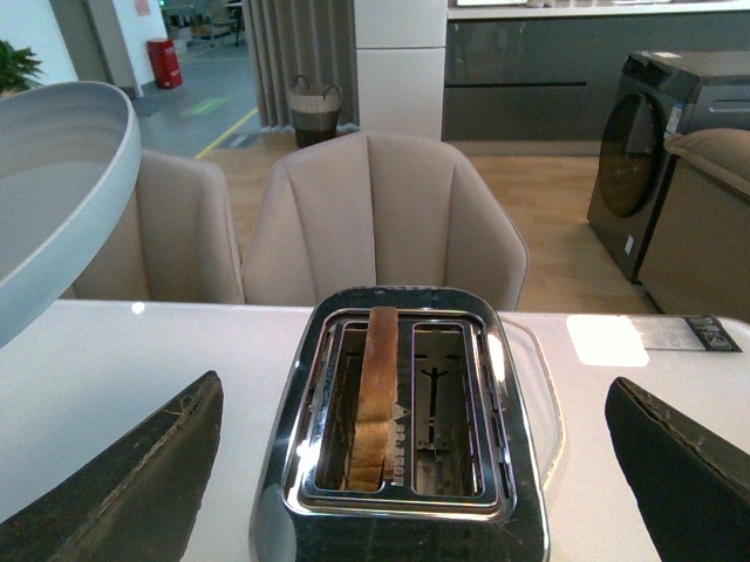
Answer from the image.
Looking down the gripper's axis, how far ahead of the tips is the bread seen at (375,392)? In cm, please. 11.2 cm
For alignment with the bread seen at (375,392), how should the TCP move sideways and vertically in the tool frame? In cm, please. left by 0.8 cm, down by 10.5 cm
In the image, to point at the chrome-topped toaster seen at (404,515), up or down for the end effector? down
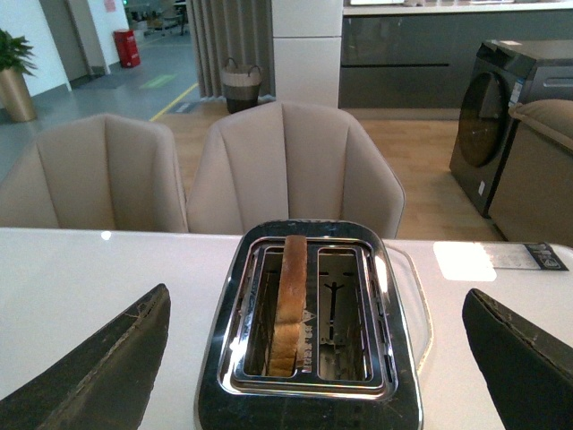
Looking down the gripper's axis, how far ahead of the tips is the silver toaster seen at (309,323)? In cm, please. 12.4 cm
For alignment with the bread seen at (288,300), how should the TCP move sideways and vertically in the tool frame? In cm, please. left by 0.7 cm, down by 10.8 cm
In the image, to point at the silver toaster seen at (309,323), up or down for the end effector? down
